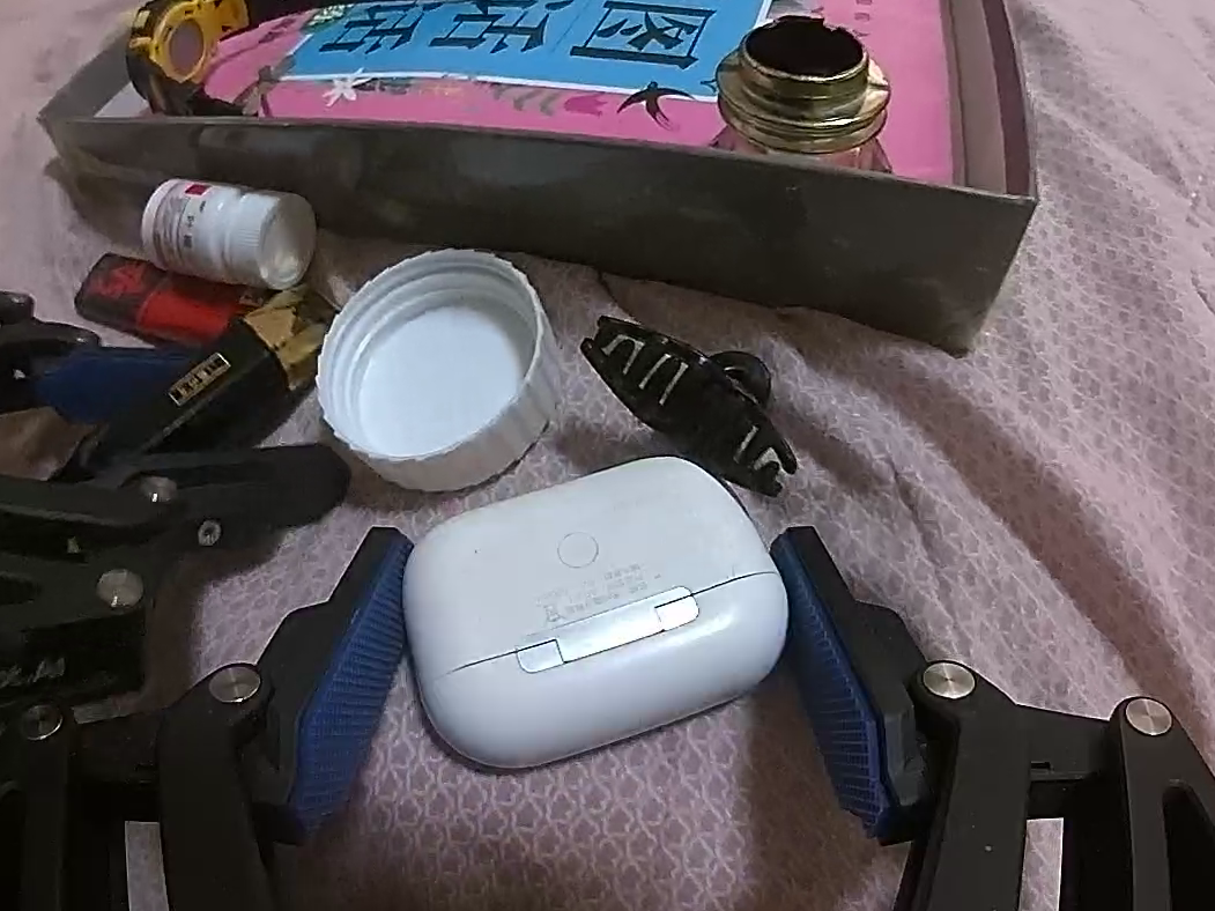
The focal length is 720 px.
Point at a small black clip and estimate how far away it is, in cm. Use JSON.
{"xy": [697, 400], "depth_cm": 12.4}
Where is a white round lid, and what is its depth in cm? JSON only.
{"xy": [439, 363], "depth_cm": 14.7}
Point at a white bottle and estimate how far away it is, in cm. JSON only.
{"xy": [221, 234], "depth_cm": 16.1}
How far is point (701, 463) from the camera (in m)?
0.13
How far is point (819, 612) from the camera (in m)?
0.09
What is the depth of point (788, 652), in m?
0.10
